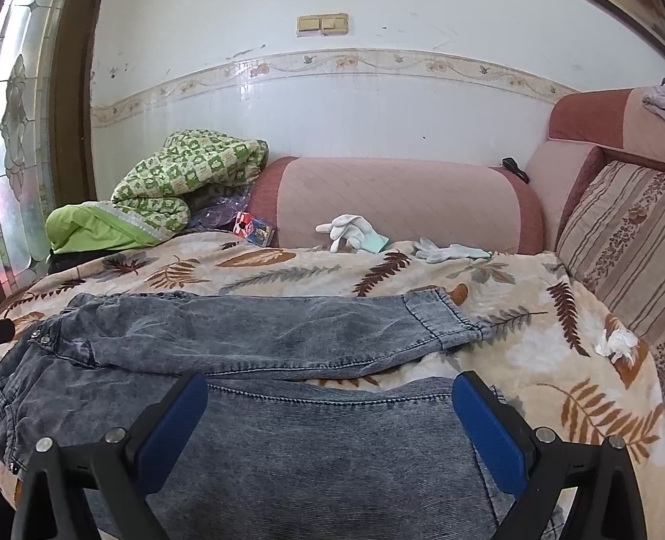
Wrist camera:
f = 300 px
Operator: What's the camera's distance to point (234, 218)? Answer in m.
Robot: 0.763 meters, roughly.
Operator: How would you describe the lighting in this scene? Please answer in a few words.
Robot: Fairly bright indoor lighting.
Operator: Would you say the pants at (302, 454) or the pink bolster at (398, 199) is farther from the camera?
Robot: The pink bolster is the farther one.
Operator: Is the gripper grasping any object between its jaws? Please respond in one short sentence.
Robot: No, the jaws are open and nothing is grasped between them.
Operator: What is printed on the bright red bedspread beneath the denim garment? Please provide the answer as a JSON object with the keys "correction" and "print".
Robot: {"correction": "The bedspread is cream-coloured, not bright red.", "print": "brown, orange and grey leaves"}
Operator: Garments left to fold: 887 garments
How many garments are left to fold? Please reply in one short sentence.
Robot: There are 887 garments left to fold.
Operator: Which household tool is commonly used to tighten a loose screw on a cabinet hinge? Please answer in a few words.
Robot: A screwdriver.
